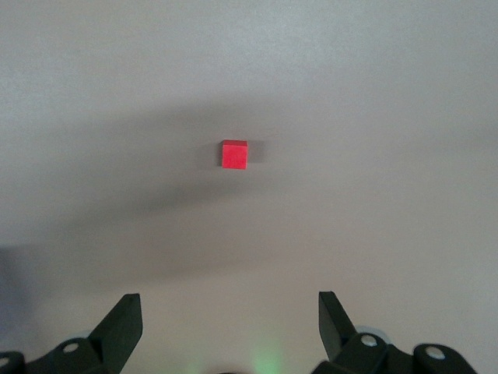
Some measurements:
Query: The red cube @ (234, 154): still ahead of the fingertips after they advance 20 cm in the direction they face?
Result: Yes.
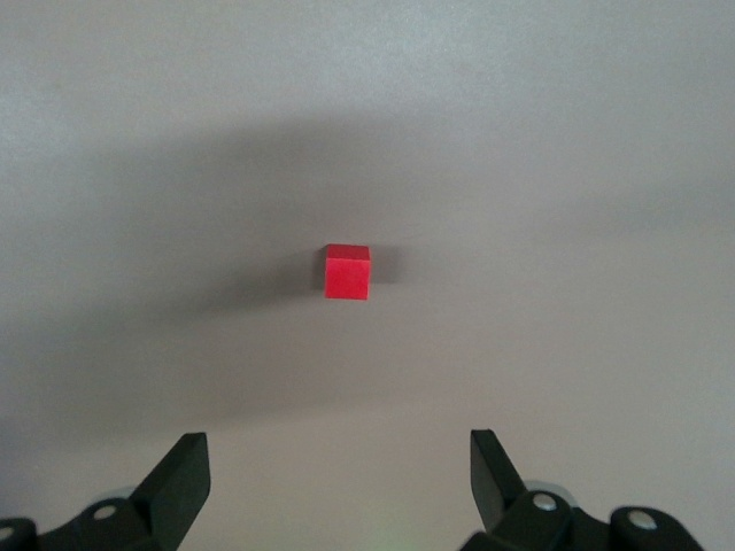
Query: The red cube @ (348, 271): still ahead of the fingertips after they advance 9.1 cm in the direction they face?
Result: Yes.
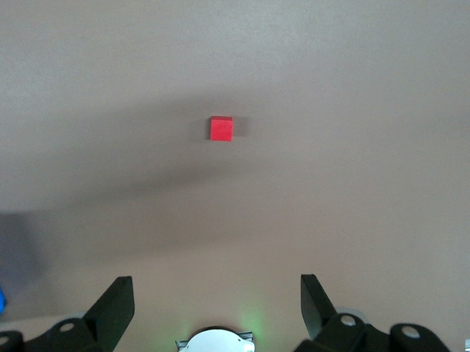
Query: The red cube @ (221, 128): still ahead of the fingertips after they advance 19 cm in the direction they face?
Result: Yes.
